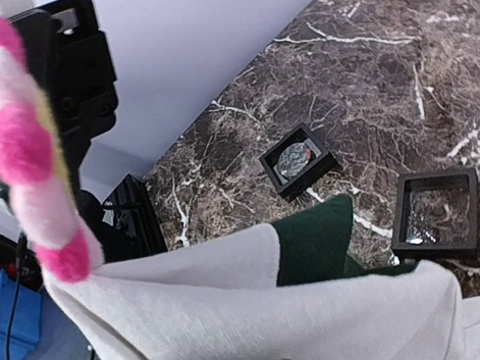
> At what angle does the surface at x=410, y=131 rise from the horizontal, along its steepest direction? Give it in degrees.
0
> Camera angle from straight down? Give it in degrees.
53
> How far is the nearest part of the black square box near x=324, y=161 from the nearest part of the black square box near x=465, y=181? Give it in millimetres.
86
